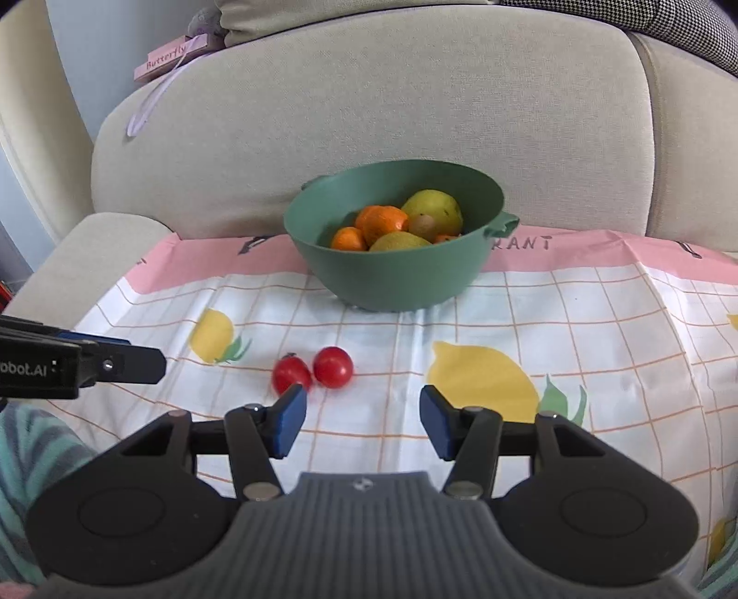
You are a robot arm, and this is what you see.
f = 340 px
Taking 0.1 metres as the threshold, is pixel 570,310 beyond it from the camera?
Yes
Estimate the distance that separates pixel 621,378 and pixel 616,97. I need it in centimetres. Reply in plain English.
Pixel 616,97 lies at a distance from pixel 621,378 of about 35 centimetres.
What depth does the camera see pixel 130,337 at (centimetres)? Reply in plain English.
Pixel 130,337 has a depth from the camera of 34 centimetres.
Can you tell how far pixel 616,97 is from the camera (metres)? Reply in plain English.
Relative to the camera, pixel 616,97 sits at a depth of 0.28 metres.
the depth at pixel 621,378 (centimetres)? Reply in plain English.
Pixel 621,378 sits 20 centimetres from the camera.
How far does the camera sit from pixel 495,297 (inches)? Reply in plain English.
Pixel 495,297 sits 11 inches from the camera.
